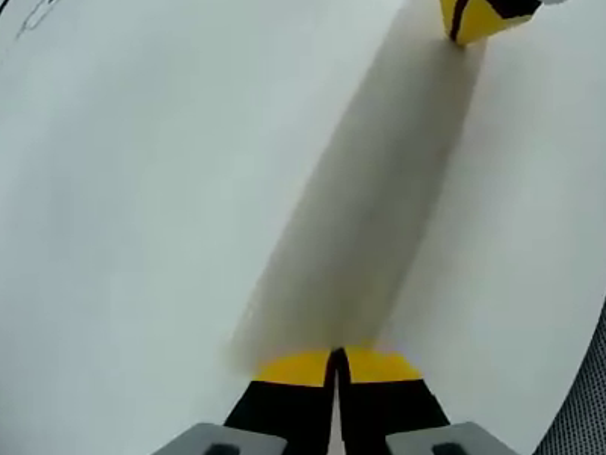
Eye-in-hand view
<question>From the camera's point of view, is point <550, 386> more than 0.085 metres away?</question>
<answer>Yep</answer>
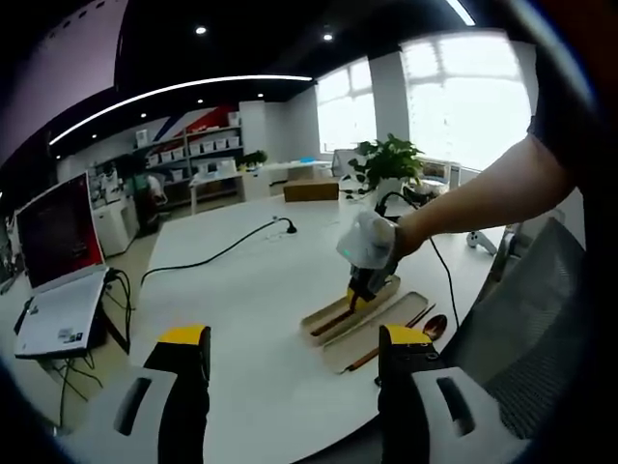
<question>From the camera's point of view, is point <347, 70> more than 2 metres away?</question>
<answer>Yep</answer>
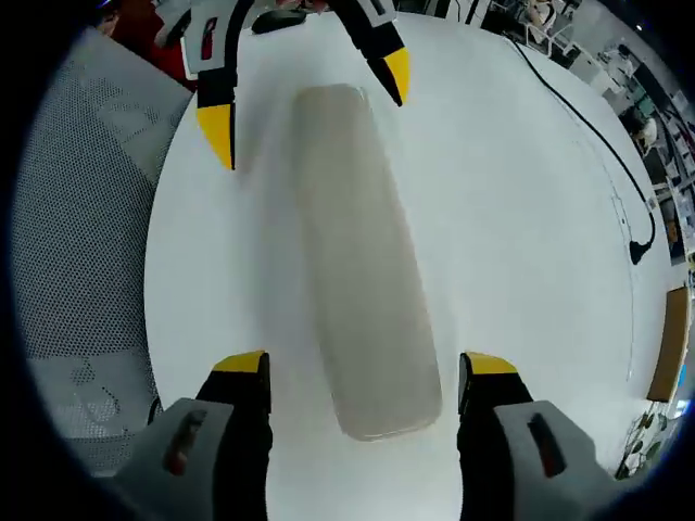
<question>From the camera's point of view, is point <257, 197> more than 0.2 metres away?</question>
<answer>Nope</answer>
